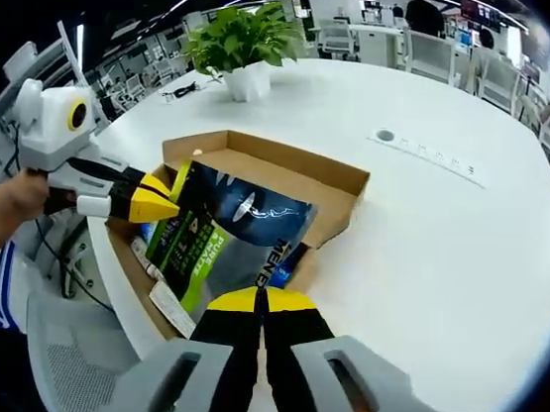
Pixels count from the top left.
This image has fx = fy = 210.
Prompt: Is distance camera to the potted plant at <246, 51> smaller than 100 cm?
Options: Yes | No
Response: Yes

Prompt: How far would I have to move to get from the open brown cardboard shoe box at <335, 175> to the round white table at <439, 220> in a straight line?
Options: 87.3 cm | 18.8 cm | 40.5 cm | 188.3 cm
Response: 18.8 cm

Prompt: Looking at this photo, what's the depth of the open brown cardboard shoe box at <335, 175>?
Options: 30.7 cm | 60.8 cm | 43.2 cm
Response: 30.7 cm

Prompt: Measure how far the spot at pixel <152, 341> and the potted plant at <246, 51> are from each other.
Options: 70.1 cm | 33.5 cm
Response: 70.1 cm

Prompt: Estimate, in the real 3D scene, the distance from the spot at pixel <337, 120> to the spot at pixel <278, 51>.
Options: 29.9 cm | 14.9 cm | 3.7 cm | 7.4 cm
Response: 29.9 cm

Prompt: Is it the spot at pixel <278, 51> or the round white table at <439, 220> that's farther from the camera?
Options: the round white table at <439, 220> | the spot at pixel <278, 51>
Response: the spot at pixel <278, 51>

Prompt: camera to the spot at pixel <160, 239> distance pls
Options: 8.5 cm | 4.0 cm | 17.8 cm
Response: 17.8 cm

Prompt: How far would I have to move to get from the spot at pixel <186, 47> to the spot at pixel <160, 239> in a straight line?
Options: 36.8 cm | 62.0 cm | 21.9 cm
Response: 62.0 cm

